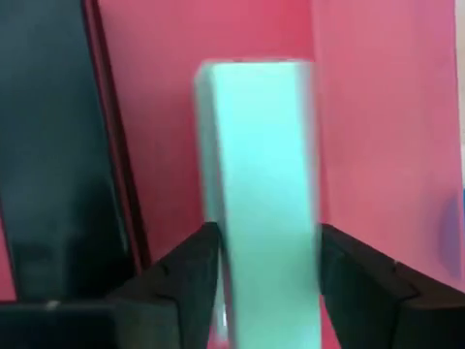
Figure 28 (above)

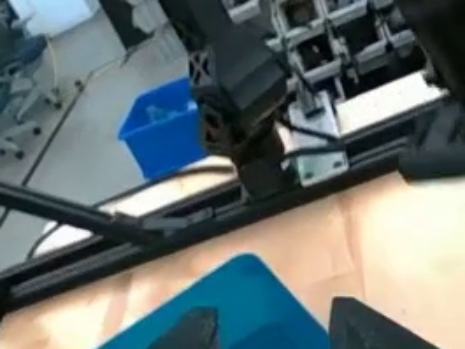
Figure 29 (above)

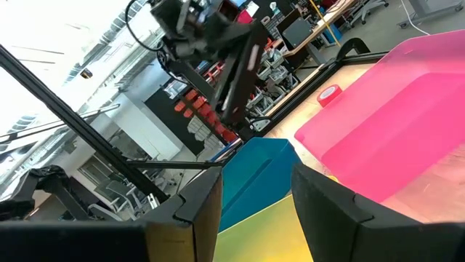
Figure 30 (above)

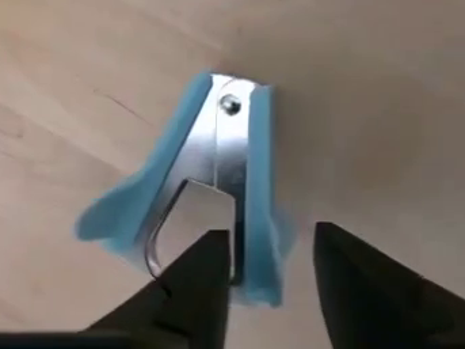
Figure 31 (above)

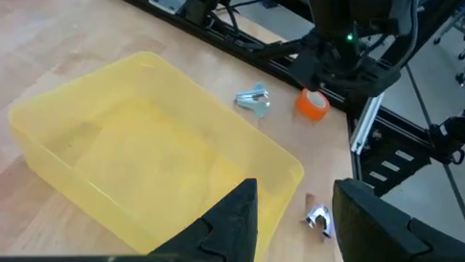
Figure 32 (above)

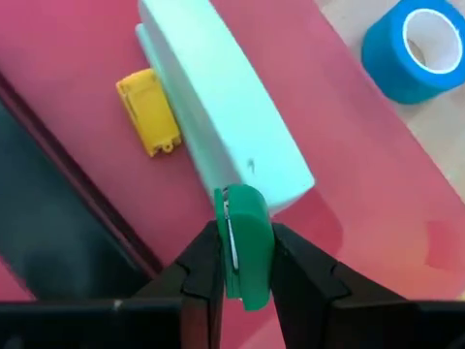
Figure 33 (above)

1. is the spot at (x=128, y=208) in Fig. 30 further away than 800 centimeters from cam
no
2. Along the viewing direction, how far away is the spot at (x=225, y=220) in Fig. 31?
around 12.9 centimeters
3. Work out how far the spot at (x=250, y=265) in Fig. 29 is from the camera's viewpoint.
around 44.1 centimeters
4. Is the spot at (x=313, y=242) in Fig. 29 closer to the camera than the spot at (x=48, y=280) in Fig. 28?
no
